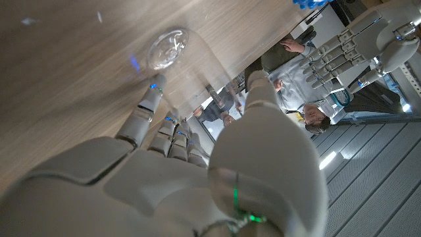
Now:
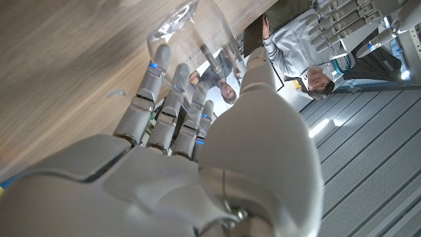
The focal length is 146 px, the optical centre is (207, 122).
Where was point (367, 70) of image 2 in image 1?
[367, 103]
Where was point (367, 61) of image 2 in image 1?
[365, 95]
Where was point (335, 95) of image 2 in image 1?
[339, 127]
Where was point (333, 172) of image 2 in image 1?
[351, 212]
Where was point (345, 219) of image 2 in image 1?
out of view
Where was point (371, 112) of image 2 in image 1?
[380, 144]
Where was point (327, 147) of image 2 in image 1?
[338, 182]
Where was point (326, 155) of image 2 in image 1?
[339, 191]
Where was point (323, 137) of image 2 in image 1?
[332, 172]
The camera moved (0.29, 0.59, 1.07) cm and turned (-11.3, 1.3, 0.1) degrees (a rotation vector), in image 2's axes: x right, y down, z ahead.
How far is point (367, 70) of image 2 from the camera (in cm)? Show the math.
In image 1: (367, 103)
Lens distortion: small
With the camera's turn undone = (367, 103) rotated by (11.3, -1.3, -0.1) degrees = (367, 73)
Parallax in y = 73 - 70 = 3 px, too small to triangulate
Depth by eye ≈ 186.3 cm
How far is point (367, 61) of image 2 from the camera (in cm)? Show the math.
In image 1: (365, 95)
Lens distortion: small, but non-square pixels can throw off triangulation
Depth by eye ≈ 182.3 cm
